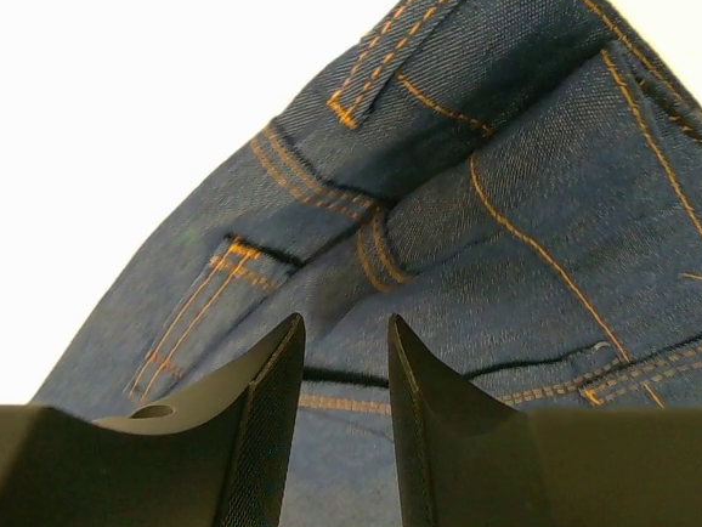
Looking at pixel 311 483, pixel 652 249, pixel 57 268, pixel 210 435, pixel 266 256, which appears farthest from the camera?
pixel 311 483

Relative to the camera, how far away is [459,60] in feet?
0.395

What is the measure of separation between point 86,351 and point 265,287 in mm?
101

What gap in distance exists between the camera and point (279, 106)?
141mm

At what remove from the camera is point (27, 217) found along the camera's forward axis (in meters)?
0.180

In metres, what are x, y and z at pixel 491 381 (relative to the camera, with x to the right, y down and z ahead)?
(0.052, 0.044, 0.175)

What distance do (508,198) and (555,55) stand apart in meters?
0.039

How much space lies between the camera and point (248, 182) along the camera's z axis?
15.2 centimetres

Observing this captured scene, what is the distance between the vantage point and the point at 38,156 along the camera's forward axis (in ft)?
0.532

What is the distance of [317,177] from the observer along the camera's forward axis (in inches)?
5.71

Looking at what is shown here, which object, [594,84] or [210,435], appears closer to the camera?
[210,435]

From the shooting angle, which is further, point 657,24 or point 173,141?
point 173,141

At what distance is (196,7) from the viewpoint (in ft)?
0.418

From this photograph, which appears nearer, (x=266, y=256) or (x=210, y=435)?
(x=210, y=435)

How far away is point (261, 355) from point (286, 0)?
0.296 ft

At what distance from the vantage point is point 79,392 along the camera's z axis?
0.225 meters

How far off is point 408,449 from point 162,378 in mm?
155

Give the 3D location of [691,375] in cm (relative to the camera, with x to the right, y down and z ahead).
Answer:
(11.4, 3.8, 15.4)

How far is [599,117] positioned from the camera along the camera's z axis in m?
0.122

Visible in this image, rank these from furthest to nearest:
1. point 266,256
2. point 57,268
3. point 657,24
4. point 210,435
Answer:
point 57,268 > point 266,256 > point 657,24 > point 210,435

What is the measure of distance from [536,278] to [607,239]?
2.4cm

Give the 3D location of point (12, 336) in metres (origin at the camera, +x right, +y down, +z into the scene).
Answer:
(-0.160, 0.035, 0.227)

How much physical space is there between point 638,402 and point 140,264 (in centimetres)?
19.0
